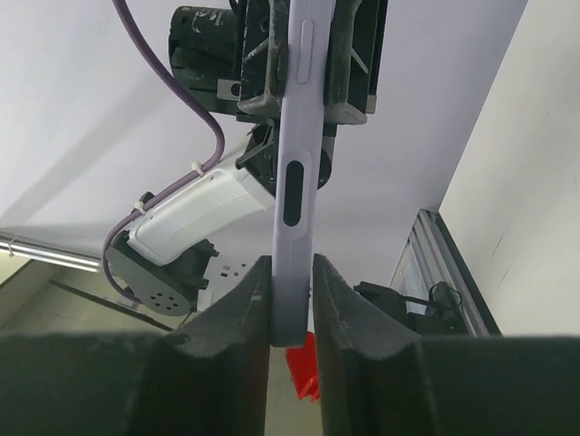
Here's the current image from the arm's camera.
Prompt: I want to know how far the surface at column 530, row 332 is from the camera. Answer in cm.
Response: about 37.4 cm

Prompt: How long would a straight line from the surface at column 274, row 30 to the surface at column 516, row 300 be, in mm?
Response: about 409 mm

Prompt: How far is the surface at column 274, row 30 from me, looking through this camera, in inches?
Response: about 4.5 in

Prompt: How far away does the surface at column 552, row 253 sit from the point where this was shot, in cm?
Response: about 36.7 cm

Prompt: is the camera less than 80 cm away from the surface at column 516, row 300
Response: yes

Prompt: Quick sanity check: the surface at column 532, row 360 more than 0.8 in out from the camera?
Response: yes

